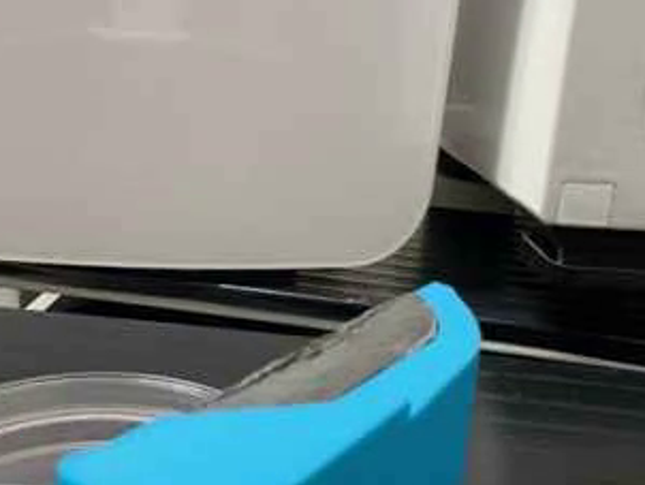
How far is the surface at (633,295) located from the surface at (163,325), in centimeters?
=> roughly 18.6 centimeters
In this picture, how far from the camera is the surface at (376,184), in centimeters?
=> roughly 36.3 centimeters
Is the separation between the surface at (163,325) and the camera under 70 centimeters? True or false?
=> true
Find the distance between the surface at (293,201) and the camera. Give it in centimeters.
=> roughly 36.1 centimeters
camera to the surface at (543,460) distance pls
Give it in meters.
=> roughly 0.311 meters
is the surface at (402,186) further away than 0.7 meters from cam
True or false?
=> false
